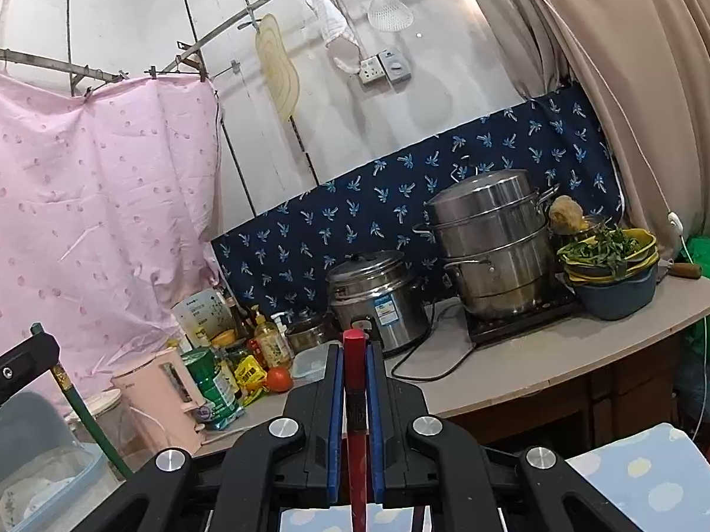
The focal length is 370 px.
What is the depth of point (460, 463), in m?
0.062
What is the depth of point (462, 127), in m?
1.065
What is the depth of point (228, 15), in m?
1.239
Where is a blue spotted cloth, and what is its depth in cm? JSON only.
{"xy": [276, 259], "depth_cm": 130.9}
